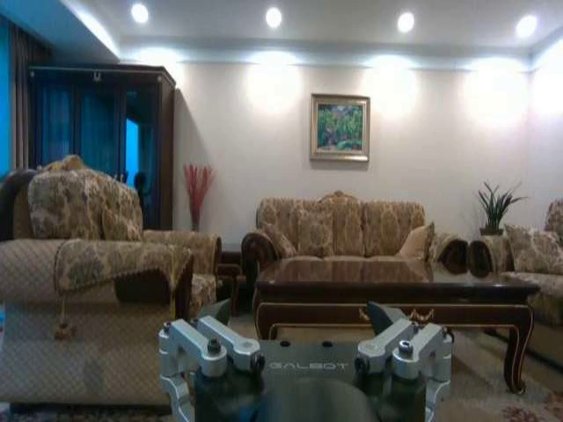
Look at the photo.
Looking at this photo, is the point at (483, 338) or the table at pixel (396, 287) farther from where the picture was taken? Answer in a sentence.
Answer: Comparing the point at (483, 338) with the table at pixel (396, 287), the object at greater depth is the point at (483, 338).
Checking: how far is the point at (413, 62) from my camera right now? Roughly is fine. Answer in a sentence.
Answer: Relative to the camera, the point at (413, 62) sits at a depth of 381 centimeters.
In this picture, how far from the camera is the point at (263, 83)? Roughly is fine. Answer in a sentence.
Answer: From the viewpoint of this photo, the point at (263, 83) is 376 centimeters away.
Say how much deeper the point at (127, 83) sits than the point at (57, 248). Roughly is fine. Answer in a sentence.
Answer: The difference in camera distance, the point at (127, 83) minus the point at (57, 248), is 190 centimeters.
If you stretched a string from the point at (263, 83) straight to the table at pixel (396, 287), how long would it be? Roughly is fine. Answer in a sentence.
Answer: The Euclidean distance from the point at (263, 83) to the table at pixel (396, 287) measures 279 centimeters.
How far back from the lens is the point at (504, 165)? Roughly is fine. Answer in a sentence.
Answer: Looking through the camera, the point at (504, 165) is about 380 centimeters away.
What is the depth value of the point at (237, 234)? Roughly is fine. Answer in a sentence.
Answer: The camera sees the point at (237, 234) at a depth of 369 centimeters.
